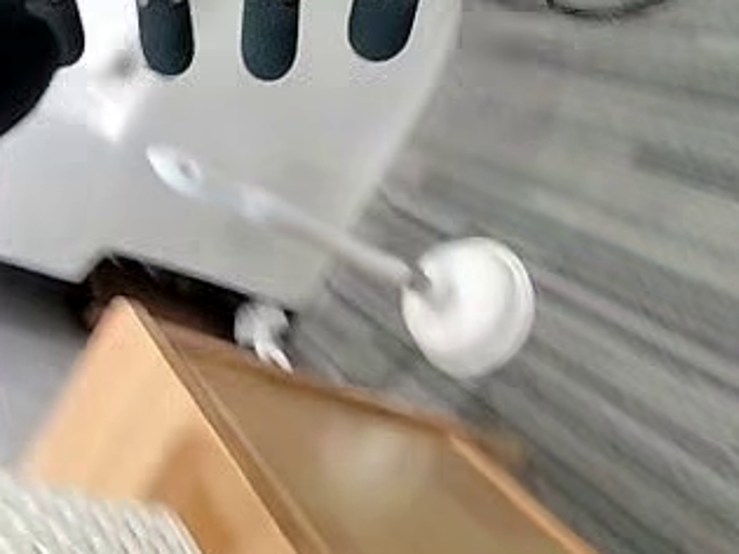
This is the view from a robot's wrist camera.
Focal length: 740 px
[request] The surface at (26,92) is how far from the camera?
[reply] 2.4 inches
[request] What's the distance between the surface at (374,224) and the surface at (26,92)?
[reply] 33.3 inches
[request] Tell me the distance from the viewpoint to the surface at (273,34).
[reply] 7.0 inches
